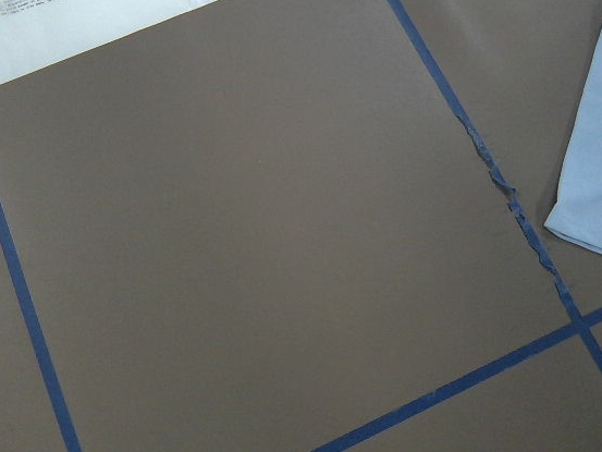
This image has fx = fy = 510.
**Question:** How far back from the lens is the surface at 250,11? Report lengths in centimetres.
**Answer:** Depth: 48 centimetres.

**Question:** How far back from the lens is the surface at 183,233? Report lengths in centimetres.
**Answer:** Depth: 43 centimetres.

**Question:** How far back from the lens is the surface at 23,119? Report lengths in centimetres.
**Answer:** Depth: 45 centimetres.

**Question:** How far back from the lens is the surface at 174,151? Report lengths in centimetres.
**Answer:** Depth: 44 centimetres.

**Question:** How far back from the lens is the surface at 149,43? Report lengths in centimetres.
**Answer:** Depth: 47 centimetres.

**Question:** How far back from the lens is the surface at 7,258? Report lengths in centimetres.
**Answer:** Depth: 42 centimetres.

